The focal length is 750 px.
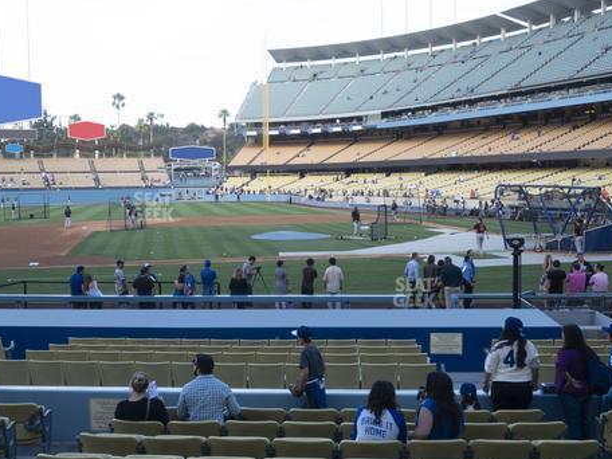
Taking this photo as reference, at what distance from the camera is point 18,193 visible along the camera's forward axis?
78.6 meters

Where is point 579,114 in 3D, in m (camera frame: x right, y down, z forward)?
(26.39, -11.09, 73.03)

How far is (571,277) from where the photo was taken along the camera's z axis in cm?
1827

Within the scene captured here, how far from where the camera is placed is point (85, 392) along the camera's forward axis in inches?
319

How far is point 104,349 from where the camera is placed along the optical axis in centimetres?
1122

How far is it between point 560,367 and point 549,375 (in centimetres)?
236

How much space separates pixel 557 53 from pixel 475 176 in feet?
53.8

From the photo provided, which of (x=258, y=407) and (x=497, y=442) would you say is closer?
(x=497, y=442)

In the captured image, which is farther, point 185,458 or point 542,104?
point 542,104

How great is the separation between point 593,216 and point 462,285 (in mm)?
18592

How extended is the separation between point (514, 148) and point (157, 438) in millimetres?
69053

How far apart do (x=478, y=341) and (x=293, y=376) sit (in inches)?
161

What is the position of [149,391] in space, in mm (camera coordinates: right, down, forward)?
(-1566, 1620, 7435)

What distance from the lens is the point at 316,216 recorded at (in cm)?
5448

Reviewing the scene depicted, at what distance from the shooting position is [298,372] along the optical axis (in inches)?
381

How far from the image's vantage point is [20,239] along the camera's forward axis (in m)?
40.7

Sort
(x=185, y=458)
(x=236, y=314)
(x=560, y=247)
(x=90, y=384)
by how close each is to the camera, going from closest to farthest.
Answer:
1. (x=185, y=458)
2. (x=90, y=384)
3. (x=236, y=314)
4. (x=560, y=247)

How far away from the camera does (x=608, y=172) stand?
60.5 meters

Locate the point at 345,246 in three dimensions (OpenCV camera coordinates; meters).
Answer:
(1.88, 0.80, 35.66)

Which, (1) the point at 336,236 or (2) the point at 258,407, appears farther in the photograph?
(1) the point at 336,236

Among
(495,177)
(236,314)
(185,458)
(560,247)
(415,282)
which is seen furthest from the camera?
(495,177)

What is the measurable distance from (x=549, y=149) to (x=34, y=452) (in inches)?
2529

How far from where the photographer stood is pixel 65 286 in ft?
81.1
